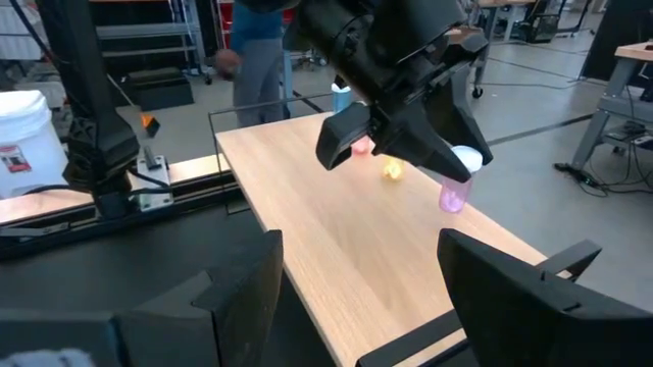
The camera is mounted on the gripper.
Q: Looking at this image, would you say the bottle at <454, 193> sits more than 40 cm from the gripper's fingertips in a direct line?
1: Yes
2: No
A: 2
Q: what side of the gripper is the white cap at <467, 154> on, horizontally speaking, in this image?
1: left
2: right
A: 2
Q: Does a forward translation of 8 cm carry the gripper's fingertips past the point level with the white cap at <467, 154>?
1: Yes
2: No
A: 2
